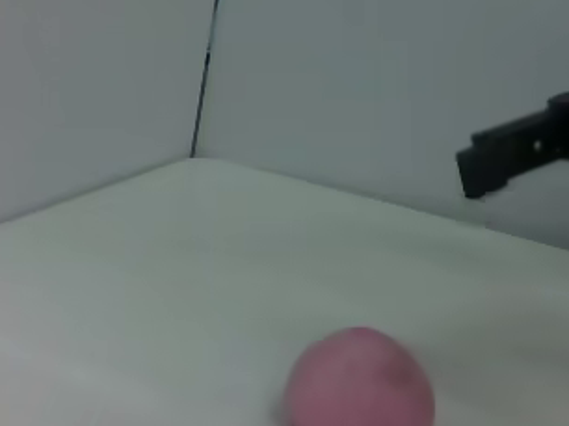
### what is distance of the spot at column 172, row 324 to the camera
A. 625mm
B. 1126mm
A

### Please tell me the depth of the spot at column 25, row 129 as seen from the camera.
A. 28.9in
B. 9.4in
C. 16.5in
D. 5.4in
A

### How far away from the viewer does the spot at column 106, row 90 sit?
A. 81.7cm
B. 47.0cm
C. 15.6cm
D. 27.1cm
A

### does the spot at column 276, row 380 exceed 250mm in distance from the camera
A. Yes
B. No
A

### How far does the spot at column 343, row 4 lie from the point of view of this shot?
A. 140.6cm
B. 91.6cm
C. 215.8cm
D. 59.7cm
B

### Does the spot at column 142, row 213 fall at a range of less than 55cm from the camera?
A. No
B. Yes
A

